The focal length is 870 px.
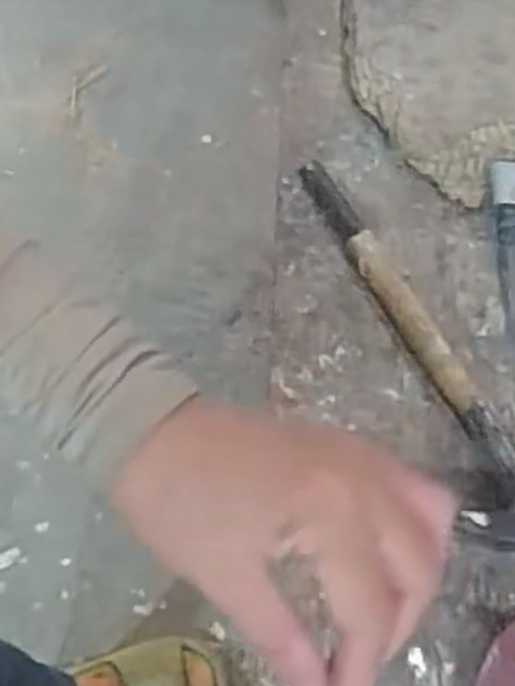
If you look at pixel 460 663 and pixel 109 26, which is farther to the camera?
pixel 109 26

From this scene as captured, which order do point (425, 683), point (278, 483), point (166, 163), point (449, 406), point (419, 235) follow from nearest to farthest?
point (278, 483) < point (425, 683) < point (449, 406) < point (419, 235) < point (166, 163)

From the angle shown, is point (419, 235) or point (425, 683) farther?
point (419, 235)

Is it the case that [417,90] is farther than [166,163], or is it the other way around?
[166,163]

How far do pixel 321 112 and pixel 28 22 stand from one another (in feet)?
4.730

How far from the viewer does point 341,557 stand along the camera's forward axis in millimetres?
281

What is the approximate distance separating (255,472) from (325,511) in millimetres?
26

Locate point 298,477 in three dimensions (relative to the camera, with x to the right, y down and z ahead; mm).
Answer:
(14, 43, 284)

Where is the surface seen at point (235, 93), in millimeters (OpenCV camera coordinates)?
(-44, -478, 1636)

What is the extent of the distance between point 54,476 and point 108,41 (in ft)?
2.912

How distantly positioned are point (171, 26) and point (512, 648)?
1.593 meters

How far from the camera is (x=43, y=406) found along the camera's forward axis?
30.4 centimetres

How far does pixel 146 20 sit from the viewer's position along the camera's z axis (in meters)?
1.753

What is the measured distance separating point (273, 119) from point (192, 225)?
0.262 m

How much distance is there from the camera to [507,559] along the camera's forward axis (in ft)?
1.299

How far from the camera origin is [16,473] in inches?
52.75

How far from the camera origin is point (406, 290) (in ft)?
1.453

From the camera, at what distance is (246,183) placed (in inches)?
60.32

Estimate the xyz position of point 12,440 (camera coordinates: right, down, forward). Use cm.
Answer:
(-36.2, 14.1, 136.5)

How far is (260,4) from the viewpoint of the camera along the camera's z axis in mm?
1735

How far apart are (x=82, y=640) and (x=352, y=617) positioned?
1025mm

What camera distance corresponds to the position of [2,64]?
173.9 cm

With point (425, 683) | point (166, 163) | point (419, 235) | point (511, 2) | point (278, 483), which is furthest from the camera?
point (166, 163)
